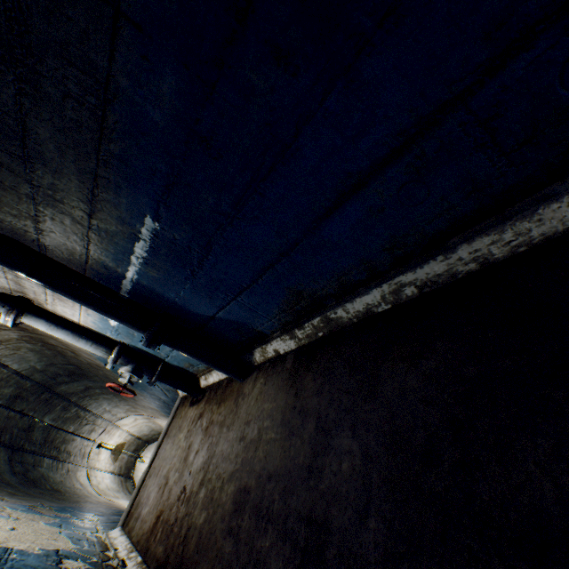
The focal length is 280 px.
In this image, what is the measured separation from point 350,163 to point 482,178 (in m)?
0.46

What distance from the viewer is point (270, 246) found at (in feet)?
4.95

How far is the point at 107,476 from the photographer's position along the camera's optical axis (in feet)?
21.3

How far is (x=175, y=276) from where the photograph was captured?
195 centimetres

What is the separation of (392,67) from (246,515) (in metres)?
2.16

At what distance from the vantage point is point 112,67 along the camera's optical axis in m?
1.02

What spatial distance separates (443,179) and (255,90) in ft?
2.39

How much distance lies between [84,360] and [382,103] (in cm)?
519

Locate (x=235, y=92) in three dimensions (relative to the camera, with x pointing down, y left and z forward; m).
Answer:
(-0.66, 0.17, 0.98)

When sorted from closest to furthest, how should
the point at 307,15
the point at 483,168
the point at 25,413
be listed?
1. the point at 307,15
2. the point at 483,168
3. the point at 25,413

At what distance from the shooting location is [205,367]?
3.25 meters

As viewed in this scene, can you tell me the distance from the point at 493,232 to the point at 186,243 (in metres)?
1.49

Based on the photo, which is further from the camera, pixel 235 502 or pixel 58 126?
pixel 235 502

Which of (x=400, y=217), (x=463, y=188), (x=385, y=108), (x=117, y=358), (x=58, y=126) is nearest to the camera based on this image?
(x=385, y=108)

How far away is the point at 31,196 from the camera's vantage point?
5.52 ft

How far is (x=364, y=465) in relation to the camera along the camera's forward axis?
117cm

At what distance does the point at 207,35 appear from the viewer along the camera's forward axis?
88 centimetres

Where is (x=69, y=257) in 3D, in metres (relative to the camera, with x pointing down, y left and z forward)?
(-0.20, 1.60, 2.12)

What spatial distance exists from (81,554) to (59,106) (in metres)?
3.27

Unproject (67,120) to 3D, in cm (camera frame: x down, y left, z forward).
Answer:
(-71, 94, 123)

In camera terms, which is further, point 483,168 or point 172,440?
point 172,440

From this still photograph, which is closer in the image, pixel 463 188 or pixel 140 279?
pixel 463 188

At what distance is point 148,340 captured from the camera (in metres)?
2.32
